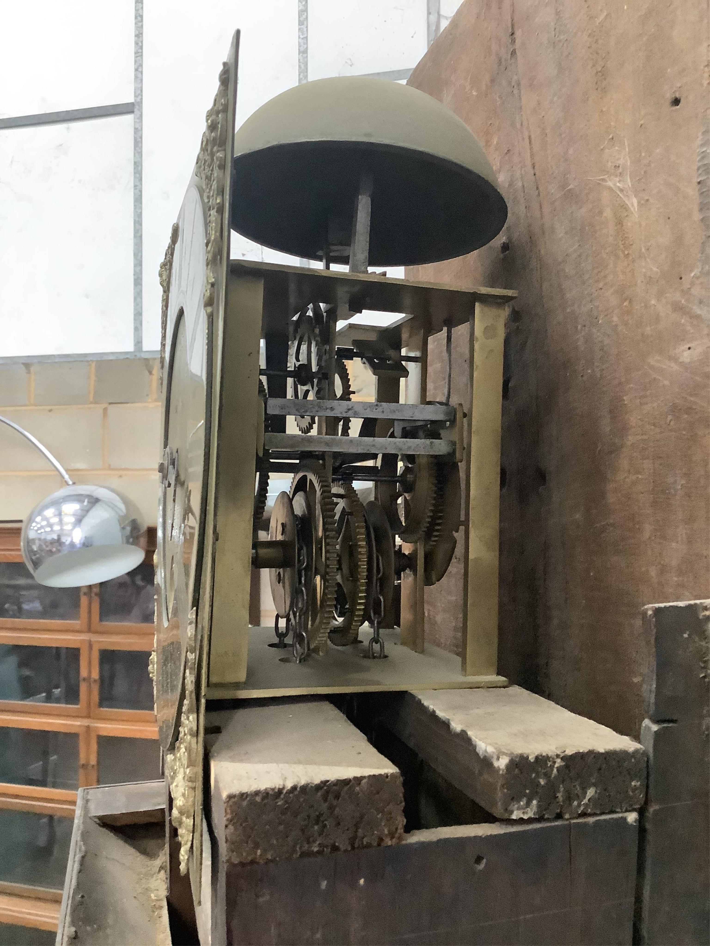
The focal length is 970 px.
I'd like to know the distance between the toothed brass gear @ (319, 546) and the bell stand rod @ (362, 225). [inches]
5.6 in.
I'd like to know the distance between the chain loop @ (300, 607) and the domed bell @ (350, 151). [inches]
8.0 in.
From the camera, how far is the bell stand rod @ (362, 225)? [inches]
16.6 in.
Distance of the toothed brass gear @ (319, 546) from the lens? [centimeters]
39.1 cm.
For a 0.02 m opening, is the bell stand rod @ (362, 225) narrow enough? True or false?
True.
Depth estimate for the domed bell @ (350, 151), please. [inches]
16.9 in.
